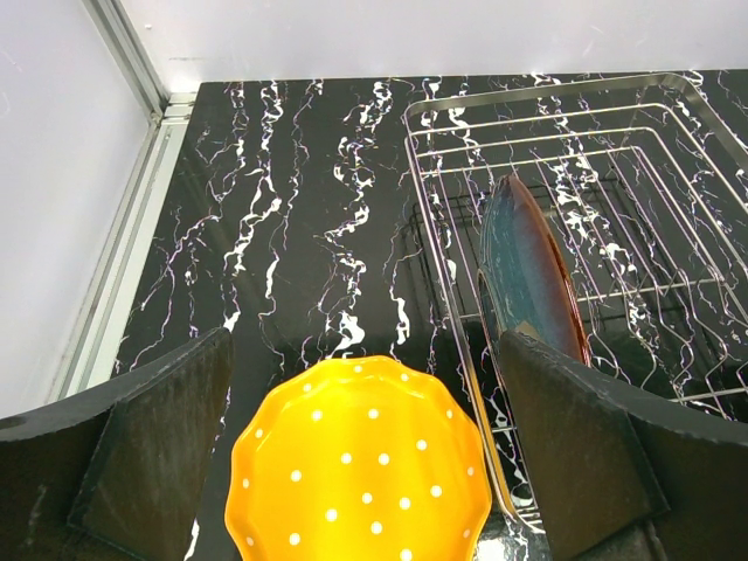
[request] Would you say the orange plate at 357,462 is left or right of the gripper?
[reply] left
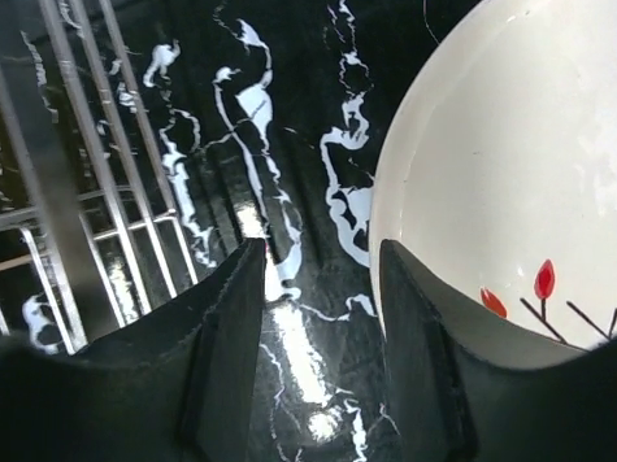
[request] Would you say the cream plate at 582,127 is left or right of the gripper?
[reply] right
